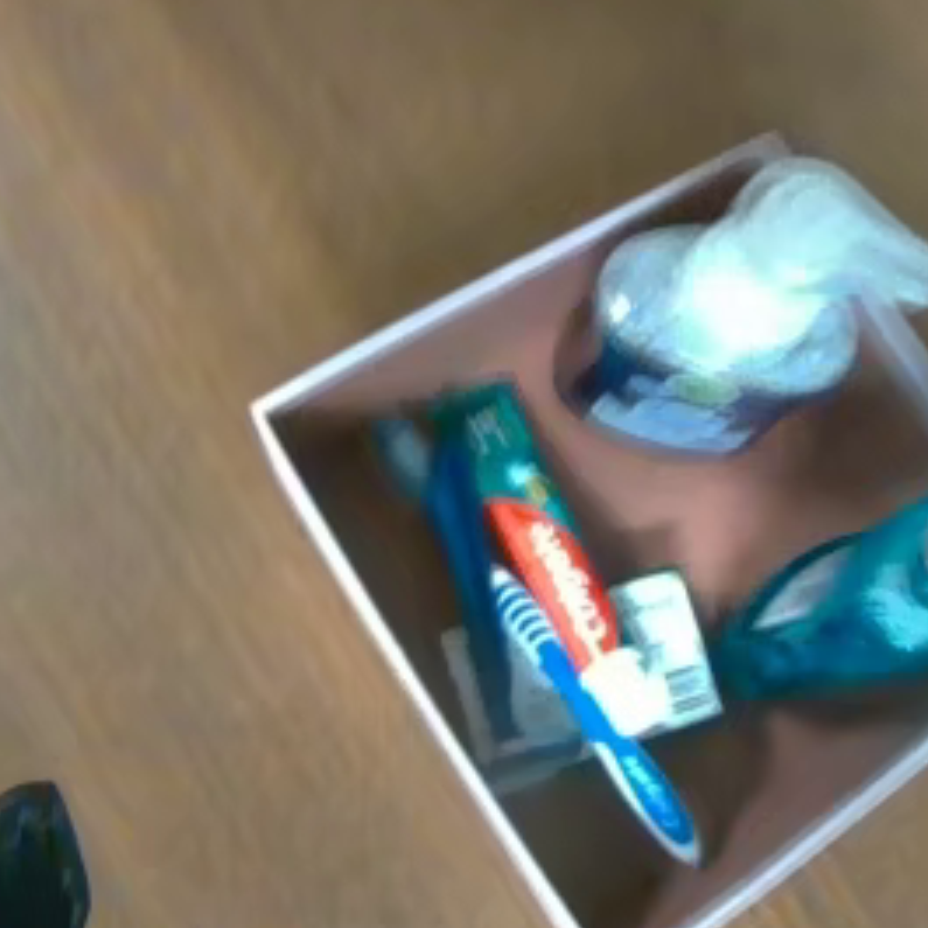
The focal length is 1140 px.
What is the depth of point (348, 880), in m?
0.383
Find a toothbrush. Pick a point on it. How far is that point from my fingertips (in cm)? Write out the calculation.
Where the fingertips would meet: pixel (624, 847), depth ~ 9.5 cm
Toothbrush: pixel (632, 772), depth ~ 35.8 cm
Forward = object depth - fingertip depth = 35.8 - 9.5 = 26.3 cm
Right of the fingertips ~ 0.2 cm
Down from the fingertips ~ 7.3 cm
Distance = sqrt(forward**2 + right**2 + down**2) = sqrt(26.3**2 + 0.2**2 + 7.3**2) = 27.3 cm
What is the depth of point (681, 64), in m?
0.498
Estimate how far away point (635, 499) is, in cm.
43.9
